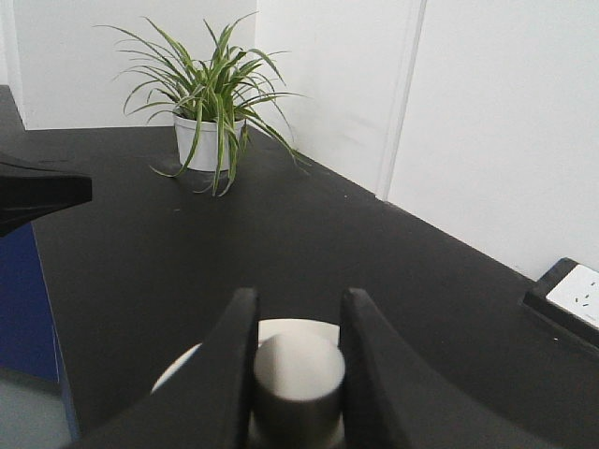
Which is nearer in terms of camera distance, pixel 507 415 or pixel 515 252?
pixel 507 415

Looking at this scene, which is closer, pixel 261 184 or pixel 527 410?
pixel 527 410

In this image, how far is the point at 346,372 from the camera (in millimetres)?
100

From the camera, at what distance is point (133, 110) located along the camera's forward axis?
1.431 metres

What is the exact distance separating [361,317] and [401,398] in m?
0.027

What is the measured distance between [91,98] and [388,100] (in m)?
0.885

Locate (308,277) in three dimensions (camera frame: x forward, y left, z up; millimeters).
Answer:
(751, -14, -110)

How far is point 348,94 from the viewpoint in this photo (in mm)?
1180

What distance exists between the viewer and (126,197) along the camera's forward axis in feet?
3.117

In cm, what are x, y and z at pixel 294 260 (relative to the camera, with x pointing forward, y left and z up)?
(79.6, 1.0, -8.7)

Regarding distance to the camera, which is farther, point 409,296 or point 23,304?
point 23,304

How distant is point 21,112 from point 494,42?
1.328m

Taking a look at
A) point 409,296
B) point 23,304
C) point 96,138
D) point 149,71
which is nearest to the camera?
point 409,296

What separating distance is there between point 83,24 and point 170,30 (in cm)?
24.2

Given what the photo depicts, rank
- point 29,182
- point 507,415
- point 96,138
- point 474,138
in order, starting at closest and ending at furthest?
1. point 29,182
2. point 507,415
3. point 474,138
4. point 96,138

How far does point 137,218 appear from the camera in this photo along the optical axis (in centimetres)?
87.1

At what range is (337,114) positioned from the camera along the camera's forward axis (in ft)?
4.036

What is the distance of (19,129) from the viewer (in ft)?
4.334

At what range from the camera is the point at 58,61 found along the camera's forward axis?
4.256 feet

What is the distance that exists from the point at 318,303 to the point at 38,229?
496mm

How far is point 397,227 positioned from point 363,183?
241mm

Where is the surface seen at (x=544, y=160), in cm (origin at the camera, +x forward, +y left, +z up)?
(78.2, -41.2, 8.4)

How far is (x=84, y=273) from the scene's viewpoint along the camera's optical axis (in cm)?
68.6
